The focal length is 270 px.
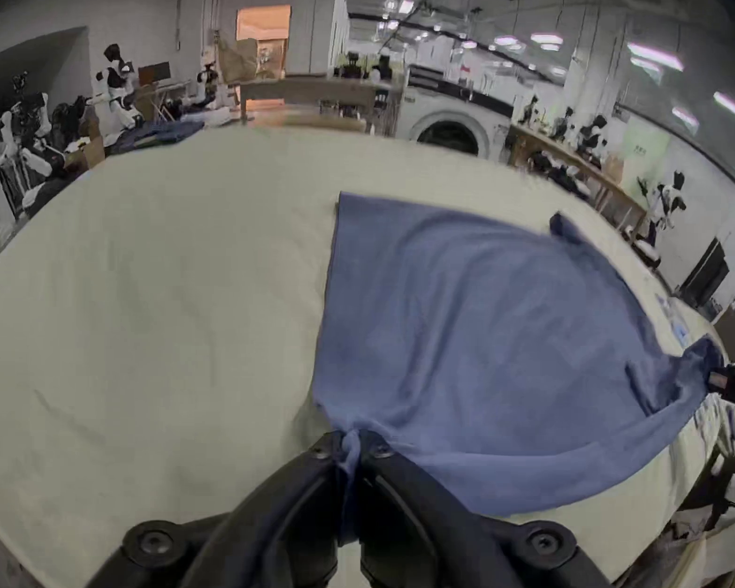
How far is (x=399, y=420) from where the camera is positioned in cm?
16.9

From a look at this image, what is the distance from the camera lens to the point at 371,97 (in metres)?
1.187

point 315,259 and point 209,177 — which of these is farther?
point 209,177

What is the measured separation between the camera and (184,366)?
0.176 m

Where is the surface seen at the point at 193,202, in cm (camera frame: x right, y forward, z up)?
(-25.9, 33.5, 14.5)

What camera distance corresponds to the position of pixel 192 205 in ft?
1.081

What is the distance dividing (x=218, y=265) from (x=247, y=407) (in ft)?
0.525

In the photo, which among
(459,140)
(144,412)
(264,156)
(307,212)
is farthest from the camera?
(459,140)

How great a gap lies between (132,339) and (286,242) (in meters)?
0.198

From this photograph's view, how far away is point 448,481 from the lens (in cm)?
12.0

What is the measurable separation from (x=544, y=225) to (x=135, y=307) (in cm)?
74.4

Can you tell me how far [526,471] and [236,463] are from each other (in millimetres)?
192

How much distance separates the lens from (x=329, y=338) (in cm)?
22.0

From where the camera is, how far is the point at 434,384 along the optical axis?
204 millimetres

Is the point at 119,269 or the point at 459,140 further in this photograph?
the point at 459,140

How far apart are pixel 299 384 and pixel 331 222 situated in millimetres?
229

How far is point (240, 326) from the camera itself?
0.693 ft

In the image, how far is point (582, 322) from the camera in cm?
30.5

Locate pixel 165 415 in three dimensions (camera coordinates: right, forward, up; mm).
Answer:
(-148, 145, -88)

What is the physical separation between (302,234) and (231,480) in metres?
0.268

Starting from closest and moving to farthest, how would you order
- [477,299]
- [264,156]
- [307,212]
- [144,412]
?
[144,412], [477,299], [307,212], [264,156]

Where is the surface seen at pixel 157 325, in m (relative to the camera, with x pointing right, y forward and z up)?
(-0.191, 0.193, -0.025)

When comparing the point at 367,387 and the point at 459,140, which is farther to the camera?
the point at 459,140
